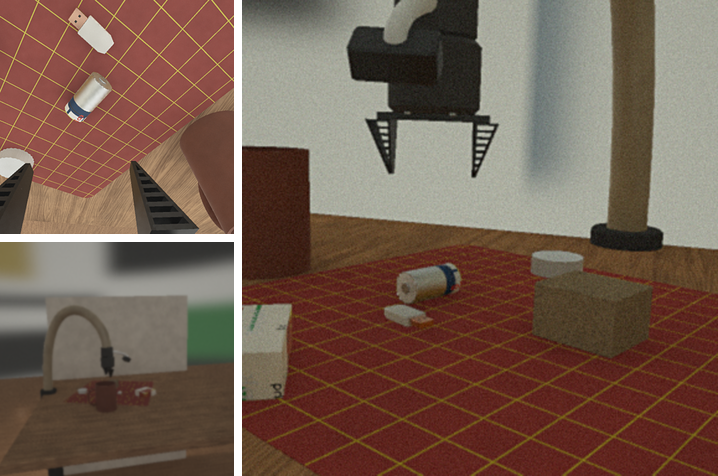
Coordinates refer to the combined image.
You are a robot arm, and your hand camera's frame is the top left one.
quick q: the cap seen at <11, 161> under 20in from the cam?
Yes

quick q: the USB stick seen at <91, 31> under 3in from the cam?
No

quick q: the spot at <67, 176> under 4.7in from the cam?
No

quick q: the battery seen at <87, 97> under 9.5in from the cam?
Yes

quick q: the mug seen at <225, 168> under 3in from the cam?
No

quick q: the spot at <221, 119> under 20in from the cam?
Yes

